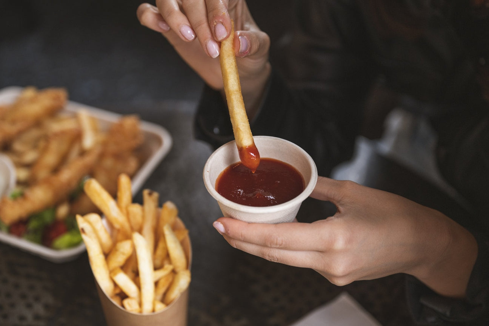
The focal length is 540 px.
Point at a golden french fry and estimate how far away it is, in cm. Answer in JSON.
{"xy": [236, 103], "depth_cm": 32.3}
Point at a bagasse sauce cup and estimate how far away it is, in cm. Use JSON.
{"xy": [265, 152], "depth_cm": 34.9}
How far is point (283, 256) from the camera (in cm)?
32.0
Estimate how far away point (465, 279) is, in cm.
37.7
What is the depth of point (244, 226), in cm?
31.3
